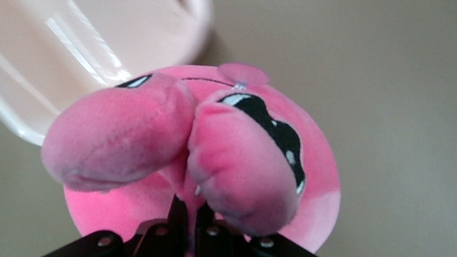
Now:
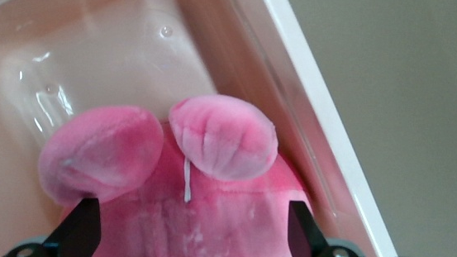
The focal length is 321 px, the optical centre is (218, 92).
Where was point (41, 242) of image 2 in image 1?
on the gripper
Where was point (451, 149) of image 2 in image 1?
out of view
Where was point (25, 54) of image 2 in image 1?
out of view
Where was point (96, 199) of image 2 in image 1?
on the gripper
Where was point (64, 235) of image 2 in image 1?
on the gripper
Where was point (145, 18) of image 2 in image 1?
out of view
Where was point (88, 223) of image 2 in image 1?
on the gripper
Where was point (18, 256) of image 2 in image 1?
on the gripper
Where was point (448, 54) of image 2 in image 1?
out of view
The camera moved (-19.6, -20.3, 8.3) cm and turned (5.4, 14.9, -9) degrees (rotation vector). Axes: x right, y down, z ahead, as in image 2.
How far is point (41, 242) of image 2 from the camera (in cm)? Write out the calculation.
Same point in image 1: it moves with the camera, so can't triangulate
Depth by eye ≈ 11.6 cm
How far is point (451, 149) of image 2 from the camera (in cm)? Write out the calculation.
Same point in image 1: out of view, so can't triangulate
Depth by eye ≈ 34.1 cm
